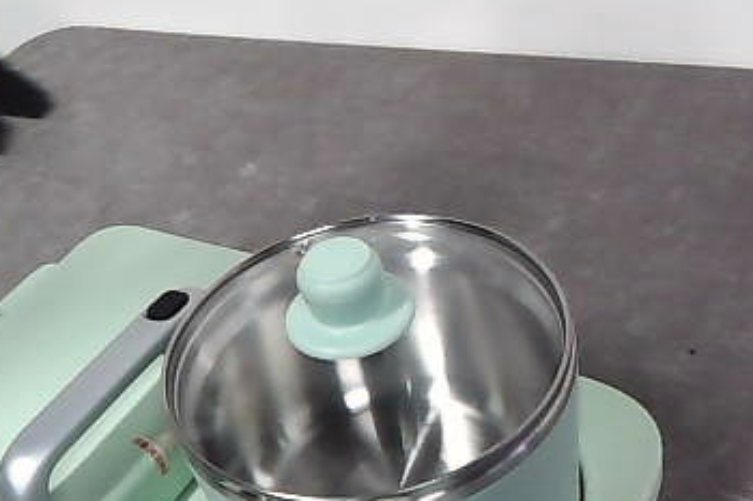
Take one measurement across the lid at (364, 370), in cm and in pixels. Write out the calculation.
Real span ≈ 15.3 cm
Edges: (177, 421), (567, 315)
Span in pixels = √((567 − 177)² + (421 − 315)²) = 404 px
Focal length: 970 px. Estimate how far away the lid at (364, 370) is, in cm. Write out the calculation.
Distance from the camera = focal length × real span / span in pixels = 970 × 15.3 / 404 = 36.7 cm
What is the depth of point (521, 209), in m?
0.650
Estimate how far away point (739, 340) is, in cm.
51.9
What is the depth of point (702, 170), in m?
0.632
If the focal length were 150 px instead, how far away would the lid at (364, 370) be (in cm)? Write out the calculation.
Distance from the camera = focal length × real span / span in pixels = 150 × 15.3 / 404 = 5.7 cm
